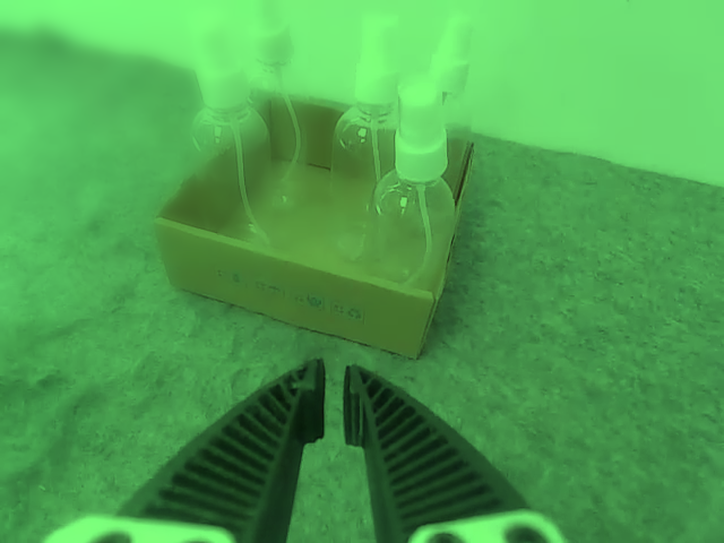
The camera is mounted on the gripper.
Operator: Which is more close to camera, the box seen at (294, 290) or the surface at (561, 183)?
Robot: I'd say the box seen at (294, 290).
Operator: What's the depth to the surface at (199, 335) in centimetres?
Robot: It's 28.5 centimeters away.
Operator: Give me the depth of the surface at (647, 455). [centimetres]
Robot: Its depth is about 26.1 centimeters.
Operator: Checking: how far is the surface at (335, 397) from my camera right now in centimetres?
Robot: It's roughly 26.6 centimeters from the lens.
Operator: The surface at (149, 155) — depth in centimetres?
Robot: Somewhere near 40.7 centimeters.
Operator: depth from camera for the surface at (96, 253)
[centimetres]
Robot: It's roughly 32.7 centimeters from the lens.
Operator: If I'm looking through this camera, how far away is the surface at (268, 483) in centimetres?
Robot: It's about 8.8 centimeters away.
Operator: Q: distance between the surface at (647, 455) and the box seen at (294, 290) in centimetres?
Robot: Straight line: 20.1 centimeters.
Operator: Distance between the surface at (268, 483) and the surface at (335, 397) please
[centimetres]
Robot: Around 18.1 centimeters.
